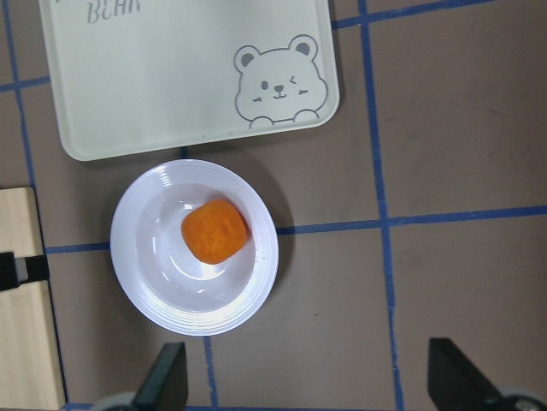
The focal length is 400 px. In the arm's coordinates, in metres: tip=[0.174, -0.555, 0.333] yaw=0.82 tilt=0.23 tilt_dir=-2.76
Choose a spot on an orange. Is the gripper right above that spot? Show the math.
Orange: at (214, 230)
Where the gripper would land: (342, 247)
Gap right in the image: about -0.139 m
Gap up in the image: about 0.027 m
Image right, in the arm's axes = (cos(yaw), sin(yaw)) = (cos(0.82), sin(0.82)) = (0.682, 0.731)
Image up, in the arm's axes = (-sin(yaw), cos(yaw)) = (-0.731, 0.682)
Move = gap right * image right + gap up * image up = -0.139 * (0.682, 0.731) + 0.027 * (-0.731, 0.682) = (-0.115, -0.083) m
Goal = tip + move = (0.174, -0.555) + (-0.115, -0.083) = (0.059, -0.638) m
Distance to move = sqrt((-0.115)^2 + (-0.083)^2) = 0.142 m
Lined up (within 0.02 m)? 0.142 >= 0.02, so no
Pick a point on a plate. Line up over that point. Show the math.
Plate: at (192, 297)
Where the gripper would land: (342, 247)
Gap right in the image: about -0.195 m
Gap up in the image: about -0.065 m
Image right, in the arm's axes = (cos(yaw), sin(yaw)) = (cos(0.82), sin(0.82)) = (0.682, 0.731)
Image up, in the arm's axes = (-sin(yaw), cos(yaw)) = (-0.731, 0.682)
Move = gap right * image right + gap up * image up = -0.195 * (0.682, 0.731) + (-0.065) * (-0.731, 0.682) = (-0.085, -0.187) m
Goal = tip + move = (0.174, -0.555) + (-0.085, -0.187) = (0.089, -0.742) m
Distance to move = sqrt((-0.085)^2 + (-0.187)^2) = 0.205 m
Lined up before moving (within 0.02 m)? 0.205 >= 0.02, so no
